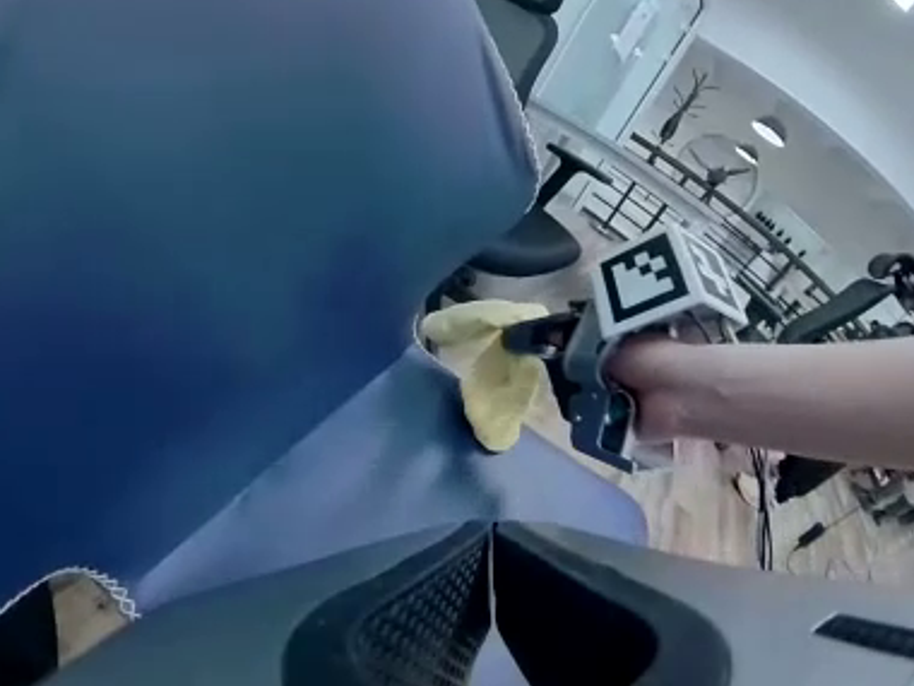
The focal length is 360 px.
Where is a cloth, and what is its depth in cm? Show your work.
Location: (499, 386)
Edges: (484, 302), (484, 446)
Apparent size = 446 - 302 = 144 px
Real size ≈ 14.8 cm
Distance from the camera = focal length × real size / apparent size = 360 × 14.8 / 144 = 37.0 cm
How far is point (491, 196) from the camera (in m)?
0.311
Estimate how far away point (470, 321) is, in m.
0.356
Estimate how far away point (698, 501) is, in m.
1.170
